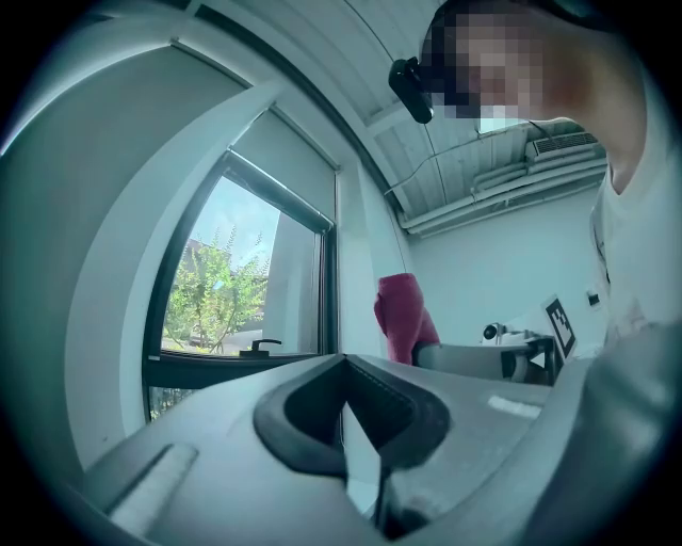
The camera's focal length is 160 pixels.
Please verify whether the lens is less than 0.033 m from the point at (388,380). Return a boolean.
False
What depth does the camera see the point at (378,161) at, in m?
~1.4 m
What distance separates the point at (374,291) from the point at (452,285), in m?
~1.6 m
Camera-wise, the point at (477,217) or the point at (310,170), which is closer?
The point at (310,170)
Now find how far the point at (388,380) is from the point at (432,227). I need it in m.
~2.4 m
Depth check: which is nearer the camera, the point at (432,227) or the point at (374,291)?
The point at (374,291)
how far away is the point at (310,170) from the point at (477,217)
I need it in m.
~2.2 m
